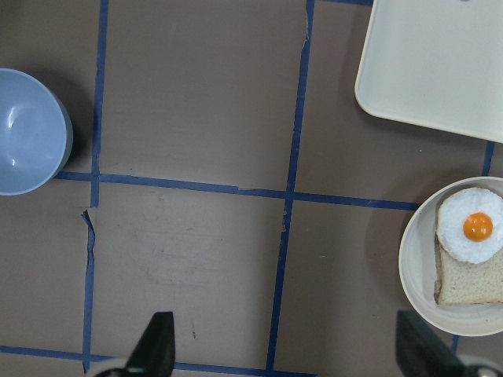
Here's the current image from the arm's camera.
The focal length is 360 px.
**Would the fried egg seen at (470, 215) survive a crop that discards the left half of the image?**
yes

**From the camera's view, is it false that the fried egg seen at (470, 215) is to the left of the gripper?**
yes

